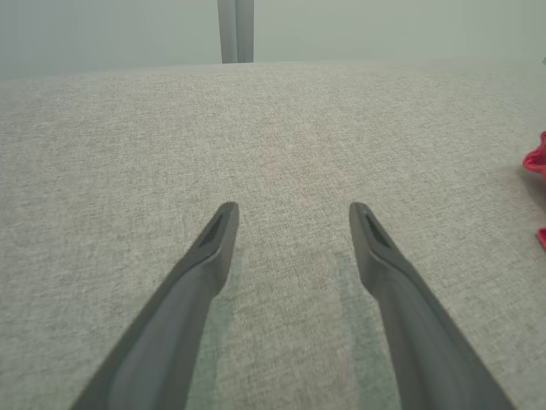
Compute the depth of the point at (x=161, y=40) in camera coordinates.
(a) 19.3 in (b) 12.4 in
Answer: a
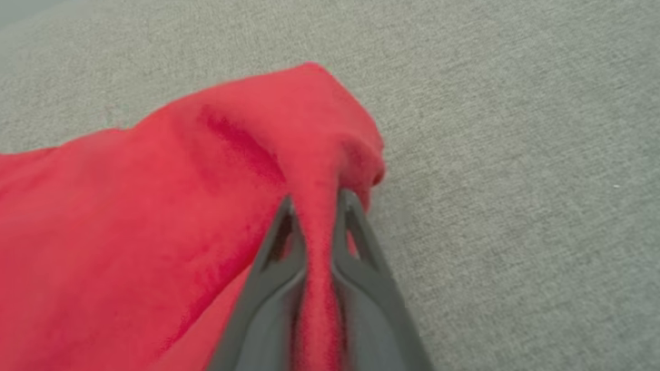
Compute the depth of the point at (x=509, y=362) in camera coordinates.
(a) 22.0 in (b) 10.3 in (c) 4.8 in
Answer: c
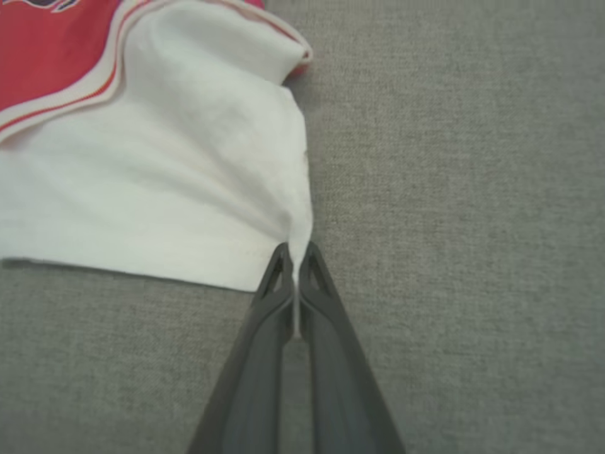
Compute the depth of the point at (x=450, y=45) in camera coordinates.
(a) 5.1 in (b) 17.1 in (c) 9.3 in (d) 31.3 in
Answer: a
